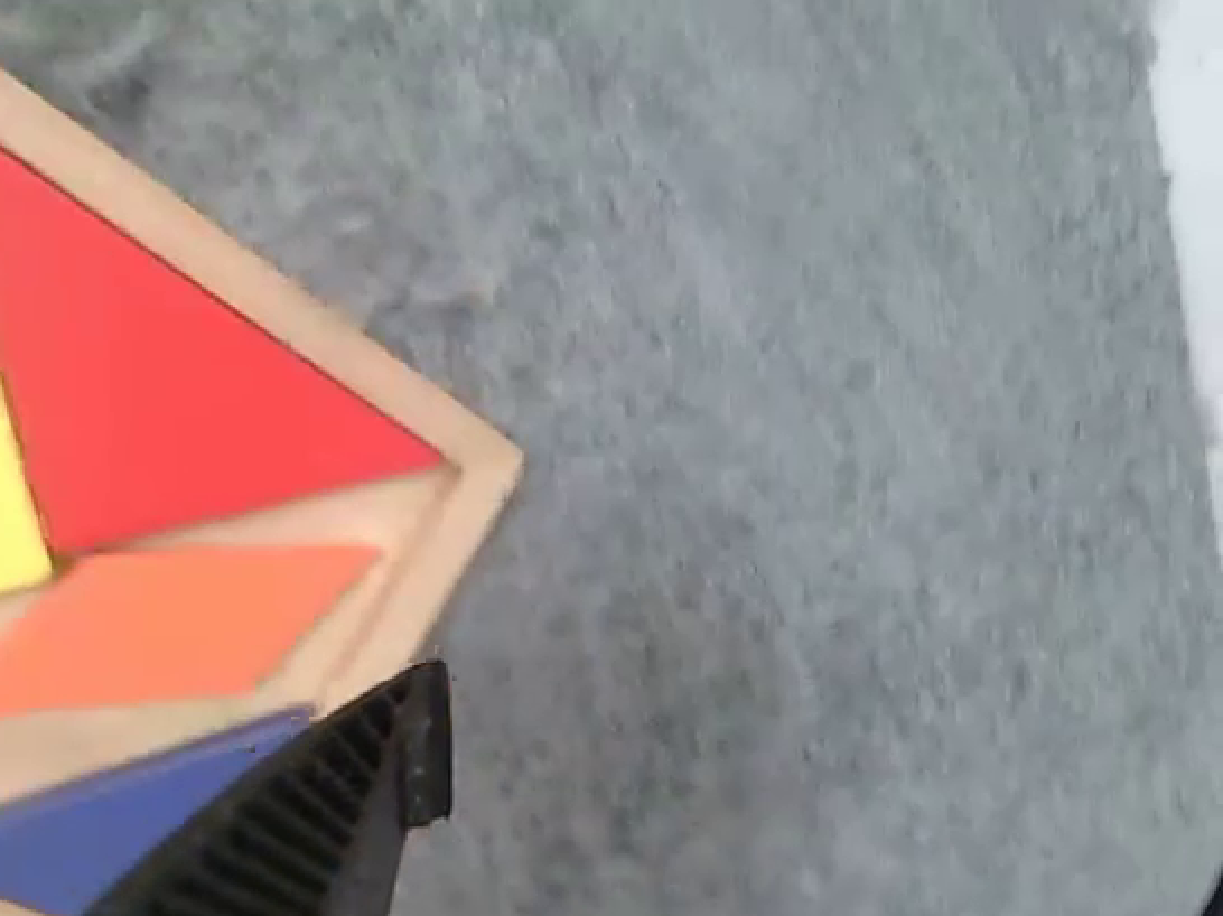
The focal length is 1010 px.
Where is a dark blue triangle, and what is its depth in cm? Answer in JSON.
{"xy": [50, 849], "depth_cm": 17.2}
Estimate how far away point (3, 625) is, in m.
0.164
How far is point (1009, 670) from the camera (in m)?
0.285
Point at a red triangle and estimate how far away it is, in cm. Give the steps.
Pixel: (164, 415)
Edge pixels: (37, 502), (190, 283)
Span in pixels = √((190 − 37)² + (502 − 283)²) = 267 px
True span ≈ 4.3 cm
Depth = focal length × true span ÷ span in pixels = 1010 × 4.3 ÷ 267 = 16.3 cm
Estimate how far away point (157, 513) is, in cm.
17.1
